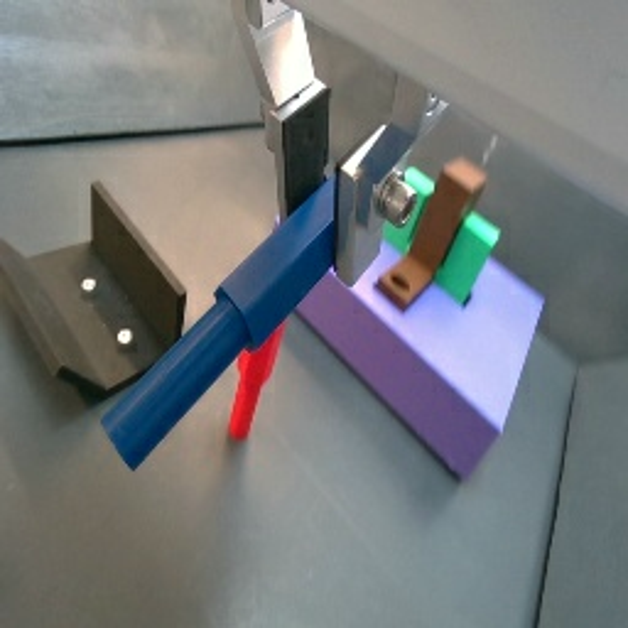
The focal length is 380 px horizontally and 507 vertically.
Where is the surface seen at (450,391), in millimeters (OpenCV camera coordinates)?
(110, 45, 292)

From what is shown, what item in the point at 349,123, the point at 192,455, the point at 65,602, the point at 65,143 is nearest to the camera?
the point at 65,602

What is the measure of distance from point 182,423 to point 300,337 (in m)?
0.13

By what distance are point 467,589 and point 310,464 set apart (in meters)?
0.12

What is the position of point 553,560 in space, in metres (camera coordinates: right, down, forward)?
(0.180, 0.136, 0.277)

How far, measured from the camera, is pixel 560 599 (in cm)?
25.2

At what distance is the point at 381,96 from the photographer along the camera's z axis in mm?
593

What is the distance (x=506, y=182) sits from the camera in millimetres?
519

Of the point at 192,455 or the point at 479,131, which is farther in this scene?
the point at 479,131

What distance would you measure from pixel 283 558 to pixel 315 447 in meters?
0.07

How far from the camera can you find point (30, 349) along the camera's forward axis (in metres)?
0.26

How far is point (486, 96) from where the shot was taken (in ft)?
0.21

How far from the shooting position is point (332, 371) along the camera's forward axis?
13.35 inches

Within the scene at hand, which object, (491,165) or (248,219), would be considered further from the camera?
(491,165)

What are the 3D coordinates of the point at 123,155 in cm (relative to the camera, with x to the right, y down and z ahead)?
(-21.4, -13.9, 44.4)

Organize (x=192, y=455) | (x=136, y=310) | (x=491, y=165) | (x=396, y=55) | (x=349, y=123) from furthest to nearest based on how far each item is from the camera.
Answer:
(x=349, y=123), (x=491, y=165), (x=136, y=310), (x=192, y=455), (x=396, y=55)

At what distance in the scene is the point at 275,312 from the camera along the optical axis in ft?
0.46

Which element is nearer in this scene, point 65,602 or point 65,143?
point 65,602

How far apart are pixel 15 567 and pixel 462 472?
0.950 feet

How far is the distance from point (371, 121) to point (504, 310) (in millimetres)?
322

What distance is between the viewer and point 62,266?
0.30 meters

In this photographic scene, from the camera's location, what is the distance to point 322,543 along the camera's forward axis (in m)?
0.24

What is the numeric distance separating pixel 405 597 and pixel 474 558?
0.07 metres
